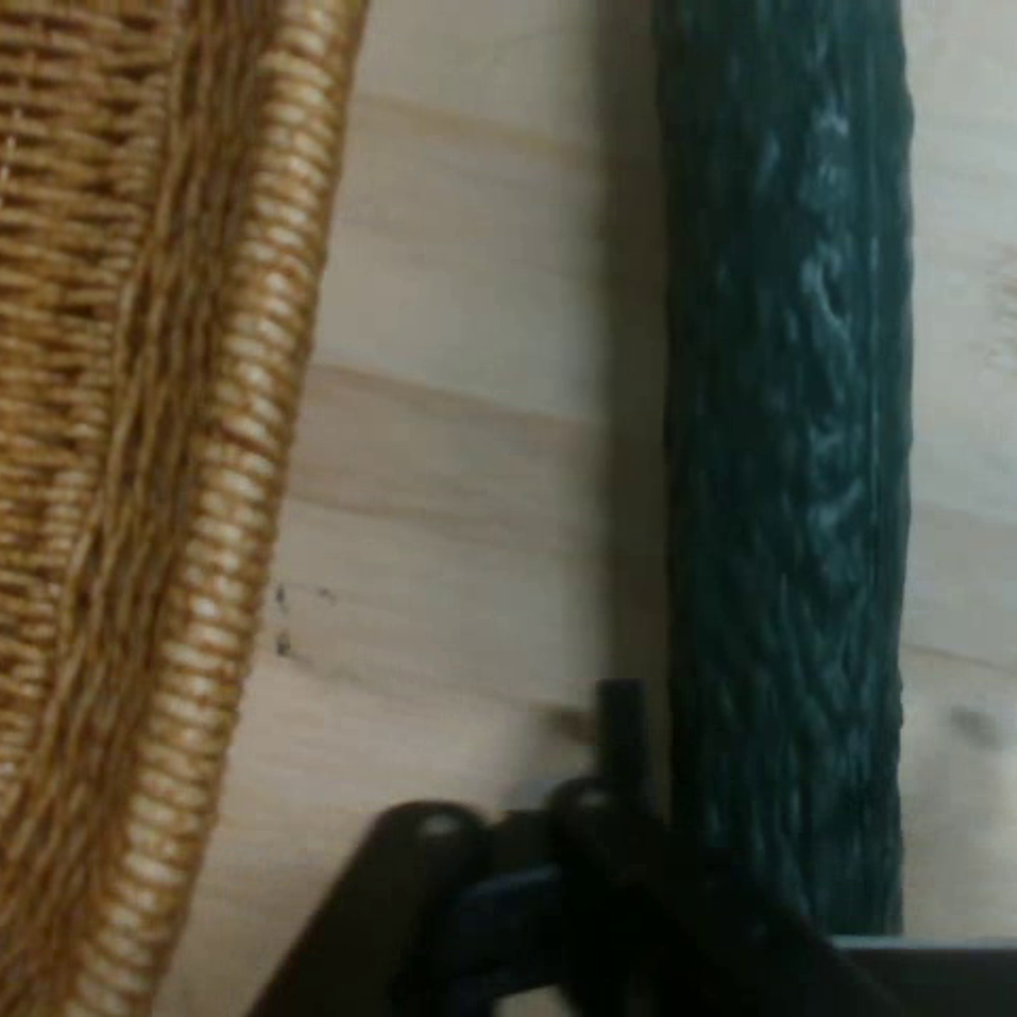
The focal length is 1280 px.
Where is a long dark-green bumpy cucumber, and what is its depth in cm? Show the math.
Location: (784, 424)
Edges: (668, 470), (907, 464)
Span in pixels = √((907 - 668)² + (470 - 464)²) = 239 px
Physical span ≈ 3.6 cm
Distance = focal length × physical span / span in pixels = 1280 × 3.6 / 239 = 19.3 cm
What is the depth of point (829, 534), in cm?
18.4
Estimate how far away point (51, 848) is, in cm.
20.2
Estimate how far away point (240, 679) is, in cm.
14.6
